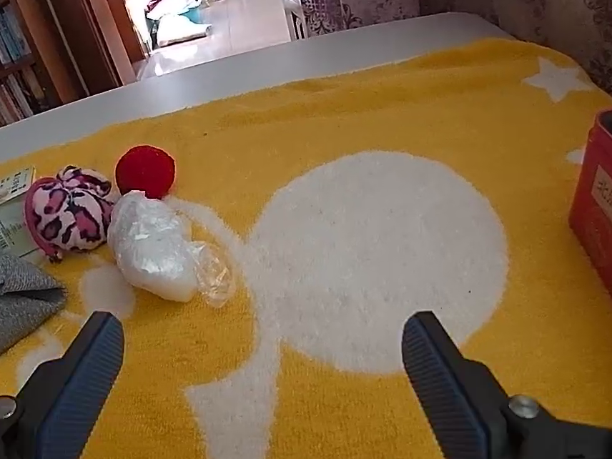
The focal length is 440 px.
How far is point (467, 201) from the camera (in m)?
0.221
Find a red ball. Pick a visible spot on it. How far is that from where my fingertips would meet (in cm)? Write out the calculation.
Where the fingertips would meet: pixel (264, 322), depth ≈ 12.9 cm
Red ball: pixel (145, 169), depth ≈ 27.9 cm
Ahead = object depth − fingertip depth = 27.9 − 12.9 = 15.0 cm
Right of the fingertips ≈ -7.6 cm
Down from the fingertips ≈ -5.8 cm
Straight-line distance = √(ahead² + right² + down²) = √(15.0² + (-7.6)² + (-5.8)²) = 17.8 cm
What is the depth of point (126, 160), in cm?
28.3
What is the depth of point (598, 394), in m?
0.119
